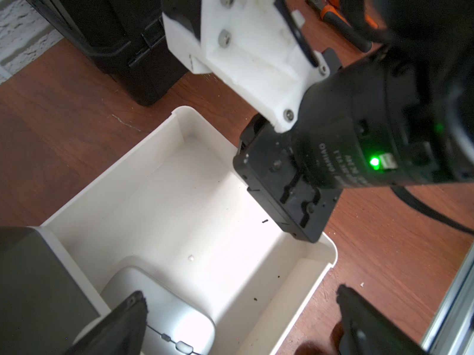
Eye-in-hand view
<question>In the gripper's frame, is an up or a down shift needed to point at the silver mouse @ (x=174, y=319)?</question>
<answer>You'd move down.</answer>
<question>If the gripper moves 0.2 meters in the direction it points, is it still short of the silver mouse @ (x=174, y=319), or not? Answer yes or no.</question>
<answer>No.</answer>
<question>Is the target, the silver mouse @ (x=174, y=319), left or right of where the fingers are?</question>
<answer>The answer is left.</answer>
